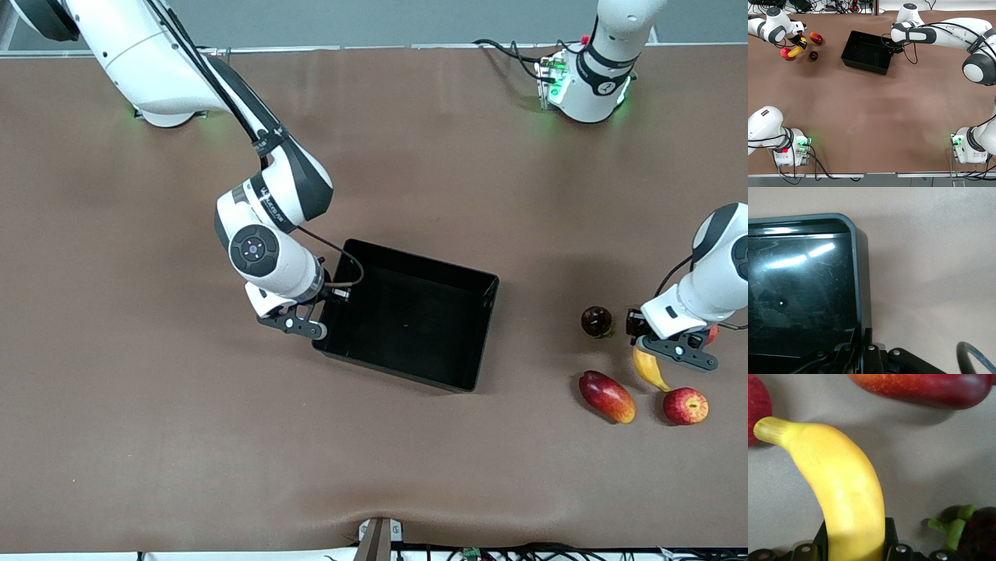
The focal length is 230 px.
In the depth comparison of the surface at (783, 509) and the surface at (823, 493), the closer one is the surface at (823, 493).
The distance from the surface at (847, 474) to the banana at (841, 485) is 0.007 metres.
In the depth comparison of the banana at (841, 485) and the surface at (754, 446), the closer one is the banana at (841, 485).
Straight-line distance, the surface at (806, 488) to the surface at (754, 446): 0.060 metres.
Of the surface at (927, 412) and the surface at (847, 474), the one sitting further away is the surface at (927, 412).
